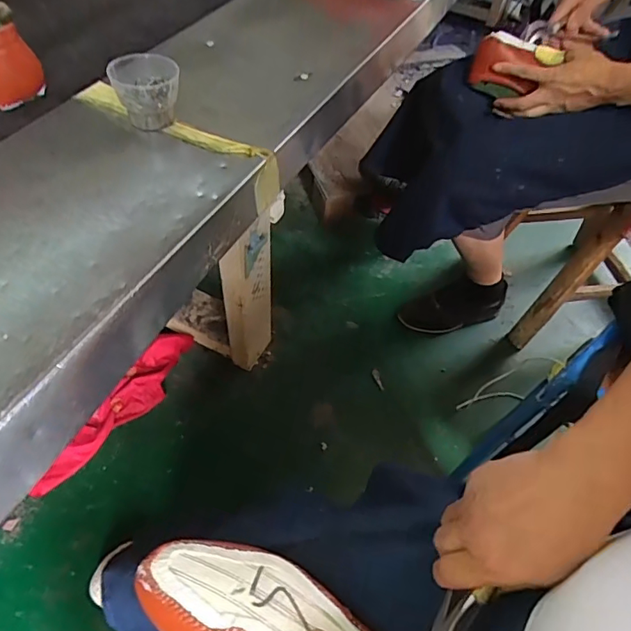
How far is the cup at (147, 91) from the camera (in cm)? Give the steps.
Edge pixels: (143, 52), (143, 130)
Physical span ≈ 7.6 cm
Span in pixels = 130 − 52 = 78 px
Focal length ≈ 490 px
Depth = focal length × physical span / span in pixels = 490 × 7.6 / 78 = 47.7 cm
